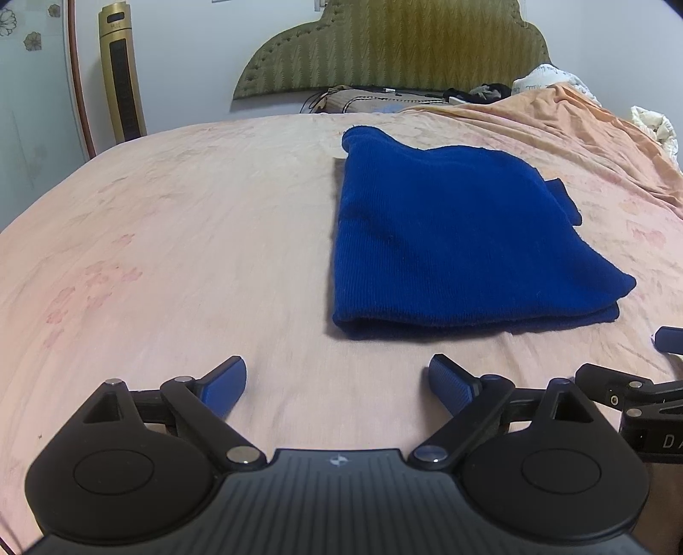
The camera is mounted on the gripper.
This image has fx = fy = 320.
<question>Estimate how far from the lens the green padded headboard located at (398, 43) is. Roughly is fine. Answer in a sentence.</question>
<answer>In this image, the depth of the green padded headboard located at (398, 43) is roughly 118 cm.</answer>
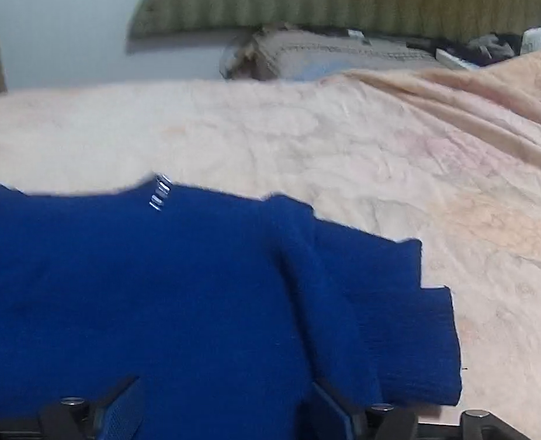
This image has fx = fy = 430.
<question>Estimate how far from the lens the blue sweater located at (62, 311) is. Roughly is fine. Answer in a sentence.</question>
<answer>In this image, the depth of the blue sweater located at (62, 311) is roughly 20 cm.</answer>
